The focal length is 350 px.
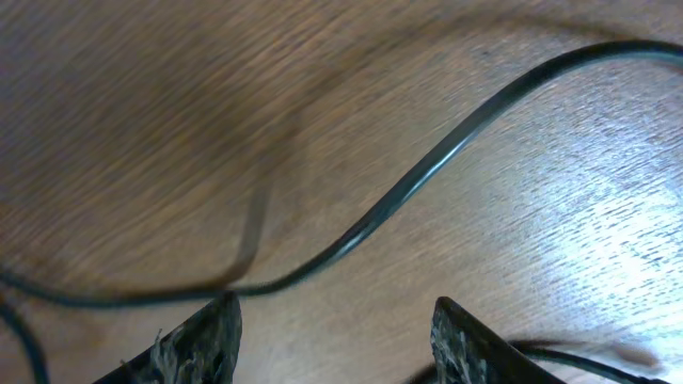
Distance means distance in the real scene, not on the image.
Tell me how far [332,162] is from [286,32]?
54mm

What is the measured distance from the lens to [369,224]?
6.02 inches

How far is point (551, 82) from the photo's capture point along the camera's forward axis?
13.1cm

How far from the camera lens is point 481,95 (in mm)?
134

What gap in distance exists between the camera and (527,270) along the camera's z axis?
0.513 feet

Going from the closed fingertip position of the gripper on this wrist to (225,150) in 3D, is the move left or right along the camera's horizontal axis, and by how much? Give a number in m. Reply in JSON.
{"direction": "left", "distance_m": 0.048}

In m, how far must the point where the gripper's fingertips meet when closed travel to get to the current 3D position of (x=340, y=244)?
0.06

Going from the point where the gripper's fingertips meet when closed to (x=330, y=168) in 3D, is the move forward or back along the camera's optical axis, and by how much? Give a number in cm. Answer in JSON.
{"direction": "forward", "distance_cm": 5.4}

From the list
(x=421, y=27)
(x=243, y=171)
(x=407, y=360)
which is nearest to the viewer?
(x=421, y=27)

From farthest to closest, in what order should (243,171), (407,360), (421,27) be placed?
1. (407,360)
2. (243,171)
3. (421,27)

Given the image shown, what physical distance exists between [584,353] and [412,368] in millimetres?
84

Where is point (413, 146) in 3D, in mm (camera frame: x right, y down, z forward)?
(31, -18, 143)

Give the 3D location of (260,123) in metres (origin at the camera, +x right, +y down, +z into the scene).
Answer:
(-0.032, -0.028, 0.144)

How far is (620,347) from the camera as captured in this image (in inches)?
6.53

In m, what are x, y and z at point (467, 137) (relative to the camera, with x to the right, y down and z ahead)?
(0.051, -0.021, 0.137)

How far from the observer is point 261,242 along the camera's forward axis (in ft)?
0.53

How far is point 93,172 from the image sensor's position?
0.16 m

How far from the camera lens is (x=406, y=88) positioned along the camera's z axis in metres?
0.14

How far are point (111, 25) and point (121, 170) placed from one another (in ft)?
0.20

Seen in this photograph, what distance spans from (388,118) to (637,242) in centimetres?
12.1

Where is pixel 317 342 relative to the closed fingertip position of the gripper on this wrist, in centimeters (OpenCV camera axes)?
(-1.1, 4.4, 8.4)

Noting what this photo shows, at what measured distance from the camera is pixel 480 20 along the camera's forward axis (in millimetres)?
126

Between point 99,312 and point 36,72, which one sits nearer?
point 36,72

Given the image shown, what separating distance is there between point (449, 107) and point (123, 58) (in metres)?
0.13

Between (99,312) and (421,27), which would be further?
(99,312)

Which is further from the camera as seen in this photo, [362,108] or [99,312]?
[99,312]

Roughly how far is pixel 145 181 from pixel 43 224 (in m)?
0.06
